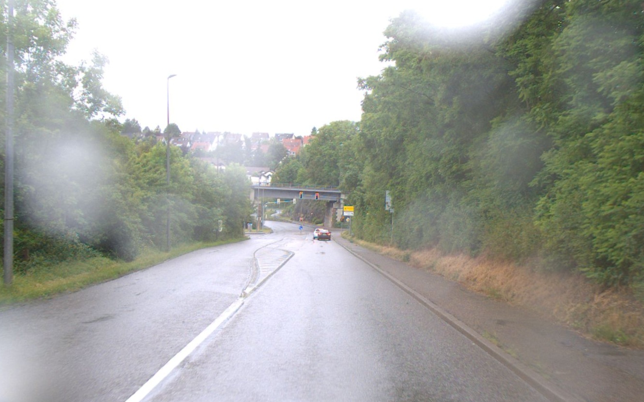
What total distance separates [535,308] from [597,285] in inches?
68.1

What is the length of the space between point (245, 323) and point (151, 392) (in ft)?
17.0

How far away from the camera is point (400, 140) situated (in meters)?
44.9

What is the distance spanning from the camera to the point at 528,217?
21.0 meters

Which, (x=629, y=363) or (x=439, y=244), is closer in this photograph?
(x=629, y=363)

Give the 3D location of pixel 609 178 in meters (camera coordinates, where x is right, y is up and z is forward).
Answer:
(5.18, 0.40, 14.03)

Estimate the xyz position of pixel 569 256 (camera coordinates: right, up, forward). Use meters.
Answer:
(4.97, -1.06, 15.61)

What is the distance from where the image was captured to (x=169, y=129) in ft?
153

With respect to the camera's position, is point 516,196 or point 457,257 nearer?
point 516,196

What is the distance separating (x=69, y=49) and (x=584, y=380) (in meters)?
20.4

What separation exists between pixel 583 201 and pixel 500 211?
7.15 metres

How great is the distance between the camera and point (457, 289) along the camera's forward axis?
1958 centimetres

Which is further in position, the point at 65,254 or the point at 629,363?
the point at 65,254

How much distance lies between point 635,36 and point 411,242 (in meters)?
29.5

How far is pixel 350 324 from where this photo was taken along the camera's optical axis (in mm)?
12454

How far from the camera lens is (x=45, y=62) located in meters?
23.9

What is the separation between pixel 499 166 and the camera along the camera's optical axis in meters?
23.8

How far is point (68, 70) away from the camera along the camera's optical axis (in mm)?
24557

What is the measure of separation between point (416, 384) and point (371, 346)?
8.21ft

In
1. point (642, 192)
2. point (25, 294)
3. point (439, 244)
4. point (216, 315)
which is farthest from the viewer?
point (439, 244)

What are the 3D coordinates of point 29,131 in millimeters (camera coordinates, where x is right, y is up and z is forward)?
(-7776, 1772, 21159)

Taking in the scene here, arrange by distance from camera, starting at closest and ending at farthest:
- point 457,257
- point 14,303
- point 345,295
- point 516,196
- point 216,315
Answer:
1. point 216,315
2. point 14,303
3. point 345,295
4. point 516,196
5. point 457,257

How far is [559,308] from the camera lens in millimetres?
14672
